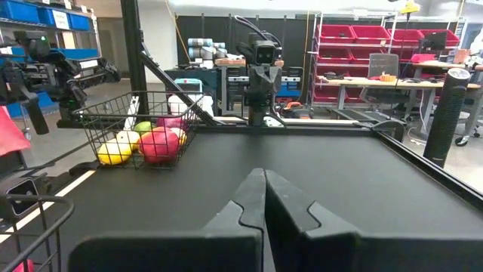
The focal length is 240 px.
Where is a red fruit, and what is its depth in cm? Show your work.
Pixel: (158, 142)
Edge pixels: (139, 145), (178, 145)
Span in pixels = 178 - 139 = 39 px
Physical span: about 7.9 cm
Depth = focal length * physical span / span in pixels = 240 * 7.9 / 39 = 48.6 cm
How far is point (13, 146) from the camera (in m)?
2.449
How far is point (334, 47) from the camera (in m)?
4.172
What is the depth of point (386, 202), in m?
0.416
